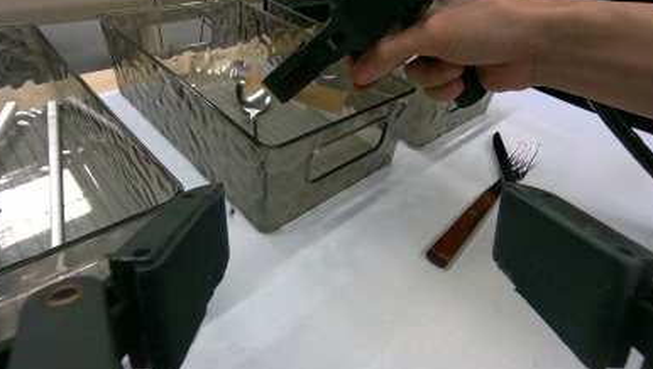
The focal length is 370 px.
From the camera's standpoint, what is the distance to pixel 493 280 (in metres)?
0.253

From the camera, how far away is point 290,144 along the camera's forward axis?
21.8cm

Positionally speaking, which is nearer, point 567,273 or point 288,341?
point 567,273

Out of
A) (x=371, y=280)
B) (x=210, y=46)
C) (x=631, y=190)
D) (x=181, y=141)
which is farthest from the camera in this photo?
(x=210, y=46)

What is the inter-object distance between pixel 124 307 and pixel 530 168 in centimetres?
38.8

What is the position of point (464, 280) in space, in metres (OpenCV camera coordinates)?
(0.095, 0.066, 0.251)

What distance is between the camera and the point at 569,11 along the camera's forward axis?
7.31 inches

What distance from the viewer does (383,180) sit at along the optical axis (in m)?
0.323

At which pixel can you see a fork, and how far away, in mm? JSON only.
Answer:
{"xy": [521, 154], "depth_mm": 382}

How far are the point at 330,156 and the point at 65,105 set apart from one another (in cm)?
24.6

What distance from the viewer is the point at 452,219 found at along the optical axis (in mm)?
296

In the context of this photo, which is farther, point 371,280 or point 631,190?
point 631,190

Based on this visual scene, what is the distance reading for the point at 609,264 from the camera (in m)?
0.061

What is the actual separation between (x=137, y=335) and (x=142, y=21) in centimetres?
38.5

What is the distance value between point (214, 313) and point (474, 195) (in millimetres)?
233

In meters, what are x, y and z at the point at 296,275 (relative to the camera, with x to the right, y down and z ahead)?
(-0.019, 0.058, 0.239)

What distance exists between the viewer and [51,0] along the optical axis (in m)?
1.291

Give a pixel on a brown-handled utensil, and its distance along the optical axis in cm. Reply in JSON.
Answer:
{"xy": [466, 225], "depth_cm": 27.9}

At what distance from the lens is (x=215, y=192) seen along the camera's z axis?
0.089 metres
